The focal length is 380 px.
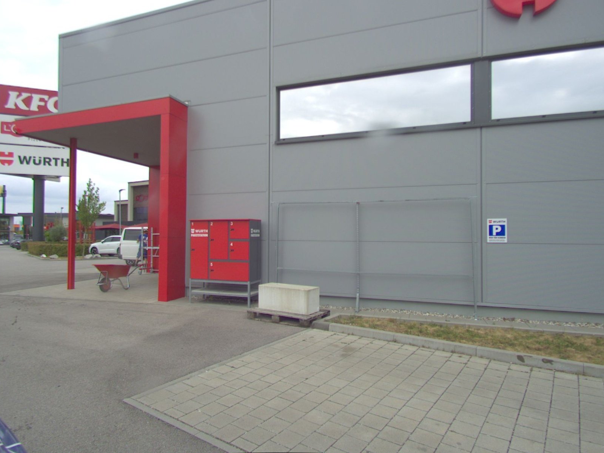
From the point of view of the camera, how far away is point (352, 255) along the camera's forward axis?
23.8 feet

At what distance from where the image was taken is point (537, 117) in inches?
251

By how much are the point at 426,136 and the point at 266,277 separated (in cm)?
405

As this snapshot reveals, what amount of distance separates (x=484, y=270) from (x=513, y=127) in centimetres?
238

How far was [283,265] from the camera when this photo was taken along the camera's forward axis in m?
7.69

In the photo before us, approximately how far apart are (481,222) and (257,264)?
166 inches

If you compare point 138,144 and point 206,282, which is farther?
point 138,144

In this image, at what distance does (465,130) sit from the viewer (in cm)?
671

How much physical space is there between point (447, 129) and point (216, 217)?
487cm

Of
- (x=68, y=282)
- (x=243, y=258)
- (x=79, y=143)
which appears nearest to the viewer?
(x=243, y=258)

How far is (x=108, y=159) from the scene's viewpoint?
1227cm

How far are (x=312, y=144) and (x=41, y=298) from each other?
7.15 metres

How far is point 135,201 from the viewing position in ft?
178

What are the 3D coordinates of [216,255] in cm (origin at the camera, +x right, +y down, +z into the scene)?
(-171, 56, 744)

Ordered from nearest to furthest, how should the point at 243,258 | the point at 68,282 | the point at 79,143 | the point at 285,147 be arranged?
the point at 243,258 < the point at 285,147 < the point at 79,143 < the point at 68,282

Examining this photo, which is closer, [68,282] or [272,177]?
[272,177]

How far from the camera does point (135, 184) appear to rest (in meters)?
53.8

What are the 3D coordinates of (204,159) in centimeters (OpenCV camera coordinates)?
(-219, -146, 832)

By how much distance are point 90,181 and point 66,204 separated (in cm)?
2097

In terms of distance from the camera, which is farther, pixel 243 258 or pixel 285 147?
pixel 285 147

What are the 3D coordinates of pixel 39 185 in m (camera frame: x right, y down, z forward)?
(-33.19, -5.06, 45.84)

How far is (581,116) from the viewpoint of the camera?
20.5 ft

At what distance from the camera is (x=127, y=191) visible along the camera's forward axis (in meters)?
54.4
